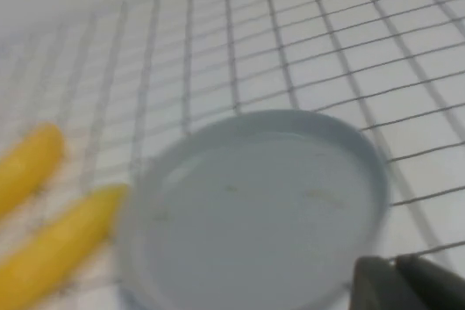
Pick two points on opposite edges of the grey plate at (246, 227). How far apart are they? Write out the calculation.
True size ≈ 18.2 cm
Edges: (117, 241), (387, 200)
Size in the image = sqrt((387 - 117)^2 + (241 - 200)^2) = 273 px
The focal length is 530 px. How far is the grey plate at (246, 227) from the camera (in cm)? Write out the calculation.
Distance from the camera = focal length * true size / size in the image = 530 * 18.2 / 273 = 35.3 cm
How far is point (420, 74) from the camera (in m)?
0.42
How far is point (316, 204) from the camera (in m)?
0.35
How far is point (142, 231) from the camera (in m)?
0.39
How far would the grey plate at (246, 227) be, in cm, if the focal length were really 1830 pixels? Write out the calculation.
Distance from the camera = focal length * true size / size in the image = 1830 * 18.2 / 273 = 122.0 cm
